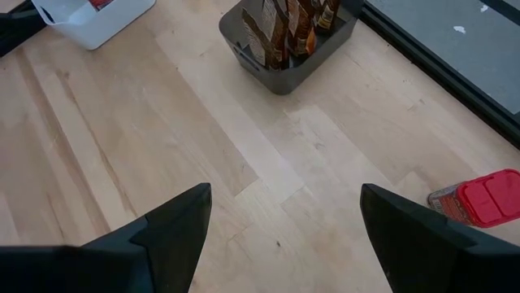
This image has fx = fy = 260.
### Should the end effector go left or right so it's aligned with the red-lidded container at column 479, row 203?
The answer is right.

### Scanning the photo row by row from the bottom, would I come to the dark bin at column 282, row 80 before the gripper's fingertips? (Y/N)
N.

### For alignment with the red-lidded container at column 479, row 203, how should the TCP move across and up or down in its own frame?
The gripper should go 214 mm right and 91 mm down.

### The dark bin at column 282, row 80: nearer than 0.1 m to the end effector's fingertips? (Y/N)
N

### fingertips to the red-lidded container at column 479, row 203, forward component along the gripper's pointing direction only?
Roughly 135 mm.

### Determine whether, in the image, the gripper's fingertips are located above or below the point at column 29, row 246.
In the image, the gripper's fingertips are above the point at column 29, row 246.

